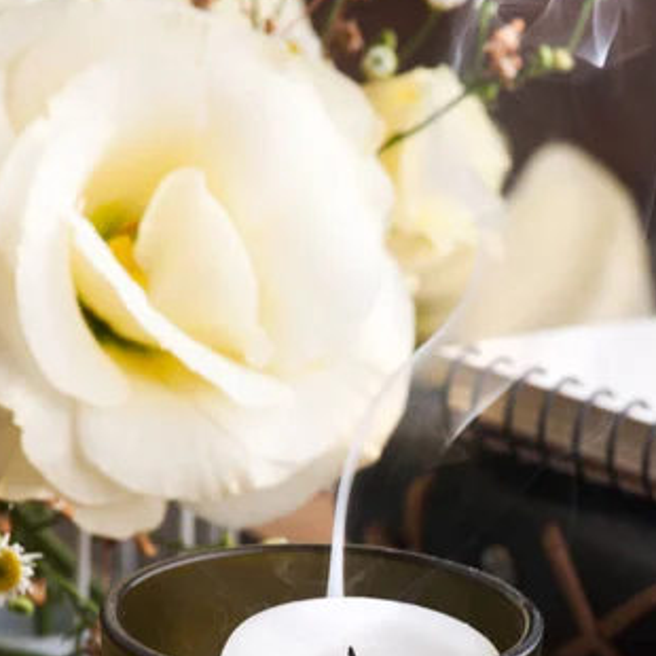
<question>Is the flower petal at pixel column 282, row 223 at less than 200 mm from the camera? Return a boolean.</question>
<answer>False</answer>
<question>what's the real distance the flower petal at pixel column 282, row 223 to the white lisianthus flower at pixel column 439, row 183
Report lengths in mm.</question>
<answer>Roughly 44 mm</answer>
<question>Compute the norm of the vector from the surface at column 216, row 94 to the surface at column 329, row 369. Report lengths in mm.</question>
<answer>Roughly 54 mm</answer>
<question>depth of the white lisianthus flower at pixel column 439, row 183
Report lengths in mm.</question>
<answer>Roughly 450 mm</answer>
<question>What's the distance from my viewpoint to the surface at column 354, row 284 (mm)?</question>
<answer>Roughly 421 mm</answer>
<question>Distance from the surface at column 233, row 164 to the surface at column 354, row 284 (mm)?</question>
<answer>Roughly 31 mm</answer>
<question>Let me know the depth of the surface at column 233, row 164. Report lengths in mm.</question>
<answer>Roughly 419 mm</answer>
